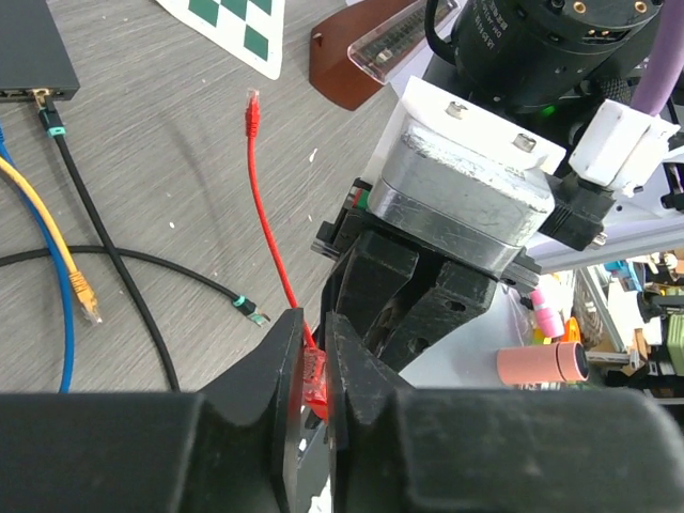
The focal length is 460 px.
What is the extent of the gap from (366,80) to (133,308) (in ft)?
1.406

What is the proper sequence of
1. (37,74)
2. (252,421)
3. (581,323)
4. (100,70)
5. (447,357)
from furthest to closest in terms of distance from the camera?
(581,323), (447,357), (100,70), (37,74), (252,421)

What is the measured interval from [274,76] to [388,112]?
0.252 metres

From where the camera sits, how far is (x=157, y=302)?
1.300 ft

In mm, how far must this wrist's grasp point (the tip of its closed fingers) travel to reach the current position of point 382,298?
43

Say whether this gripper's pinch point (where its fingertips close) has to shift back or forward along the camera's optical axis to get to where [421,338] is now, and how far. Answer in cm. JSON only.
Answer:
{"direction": "forward", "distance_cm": 4.6}

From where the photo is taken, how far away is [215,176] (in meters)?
0.474

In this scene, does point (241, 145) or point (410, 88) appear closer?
point (410, 88)

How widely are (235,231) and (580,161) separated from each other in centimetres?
39.8

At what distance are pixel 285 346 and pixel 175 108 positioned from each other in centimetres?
42.0

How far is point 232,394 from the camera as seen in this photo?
0.247ft

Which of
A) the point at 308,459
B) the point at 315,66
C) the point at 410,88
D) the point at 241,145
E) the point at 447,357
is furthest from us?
the point at 447,357

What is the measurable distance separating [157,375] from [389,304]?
272mm

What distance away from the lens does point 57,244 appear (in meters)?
0.330

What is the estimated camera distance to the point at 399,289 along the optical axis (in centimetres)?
17.4

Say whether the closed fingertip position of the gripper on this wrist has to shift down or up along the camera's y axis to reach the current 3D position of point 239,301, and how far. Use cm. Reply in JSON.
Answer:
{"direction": "down", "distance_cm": 2.6}

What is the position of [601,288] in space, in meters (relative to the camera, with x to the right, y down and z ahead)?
(0.776, 0.095, 1.415)

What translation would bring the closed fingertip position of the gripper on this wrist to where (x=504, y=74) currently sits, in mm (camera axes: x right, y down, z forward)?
(73, -89, 31)

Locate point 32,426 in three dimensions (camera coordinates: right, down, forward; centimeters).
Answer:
(-2.2, 1.2, 3.1)

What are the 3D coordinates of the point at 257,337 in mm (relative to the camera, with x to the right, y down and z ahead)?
(-87, 82, 468)

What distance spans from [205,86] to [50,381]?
328 mm

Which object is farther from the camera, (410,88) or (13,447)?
(410,88)

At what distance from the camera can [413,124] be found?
0.115 meters

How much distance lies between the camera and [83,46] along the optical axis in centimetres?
39.7

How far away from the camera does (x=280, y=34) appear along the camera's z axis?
1.975ft

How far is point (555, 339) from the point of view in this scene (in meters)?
0.995

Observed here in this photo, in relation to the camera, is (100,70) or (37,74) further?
(100,70)
